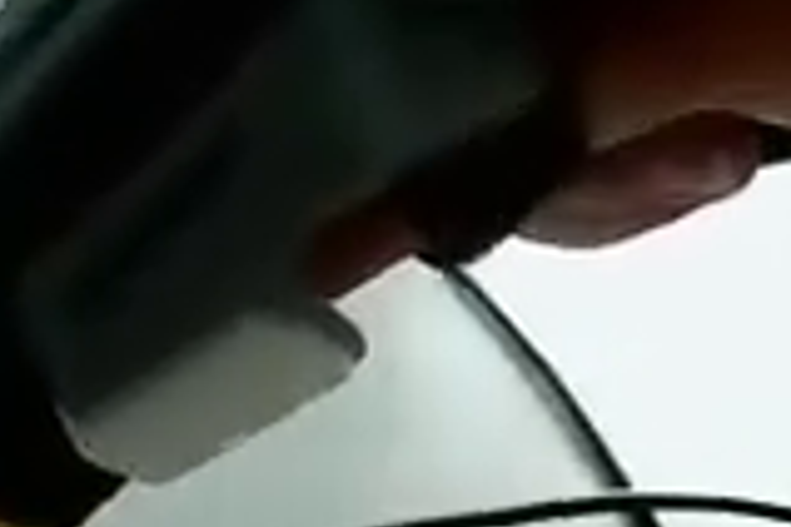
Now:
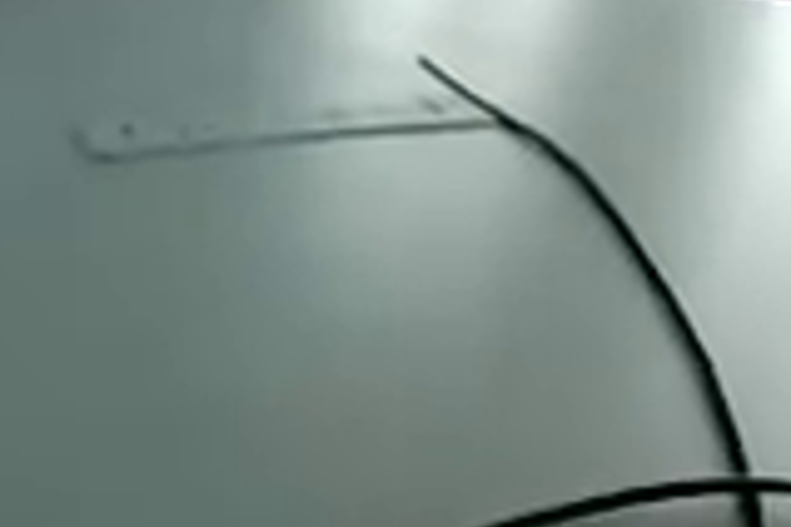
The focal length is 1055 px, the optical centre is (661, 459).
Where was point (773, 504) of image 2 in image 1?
[671, 523]
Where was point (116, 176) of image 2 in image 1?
out of view
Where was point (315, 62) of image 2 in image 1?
hidden
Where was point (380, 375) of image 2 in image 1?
hidden
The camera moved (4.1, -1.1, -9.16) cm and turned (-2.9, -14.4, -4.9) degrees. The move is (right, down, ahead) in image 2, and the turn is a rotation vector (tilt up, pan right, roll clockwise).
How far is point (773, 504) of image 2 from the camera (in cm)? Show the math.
Same point in image 1: (671, 523)
Lens distortion: small
With the camera's turn undone = (671, 523) rotated by (2.9, 14.4, 4.9) degrees = (939, 483)
Disparity in x = 939 − 773 = 166 px
Pixels from centre = 939 − 661 = 278 px
Depth = (focal length × move right − pixels from centre × move ahead) / disparity = (1055 × 4.1 − 278 × (-9.16)) / 166 = (4325.5 − (-2546.48)) / 166 = 6871.98 / 166 = 41.4 cm
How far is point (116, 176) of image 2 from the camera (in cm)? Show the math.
Same point in image 1: out of view, so can't triangulate
Estimated depth ≈ 50.9 cm
